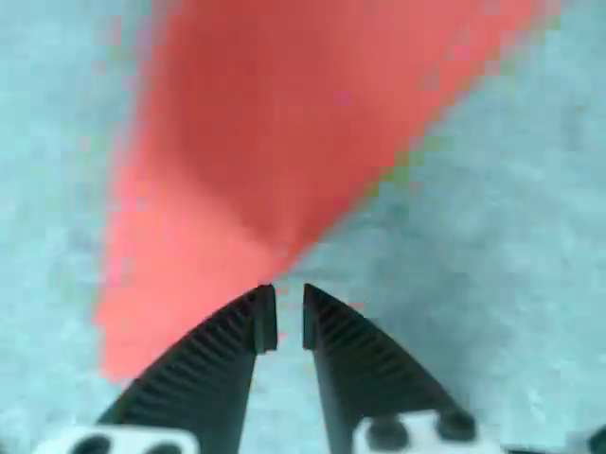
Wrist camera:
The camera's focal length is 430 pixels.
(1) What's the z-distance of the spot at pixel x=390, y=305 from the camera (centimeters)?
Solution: 20 cm.
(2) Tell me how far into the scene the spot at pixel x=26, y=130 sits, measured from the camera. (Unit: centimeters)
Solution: 18 cm.
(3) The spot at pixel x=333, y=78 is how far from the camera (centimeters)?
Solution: 17 cm.
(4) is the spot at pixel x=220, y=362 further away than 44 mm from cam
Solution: Yes.
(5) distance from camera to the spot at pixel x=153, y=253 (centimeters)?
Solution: 19 cm.
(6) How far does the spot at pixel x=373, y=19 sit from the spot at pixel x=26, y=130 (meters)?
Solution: 0.15 m.
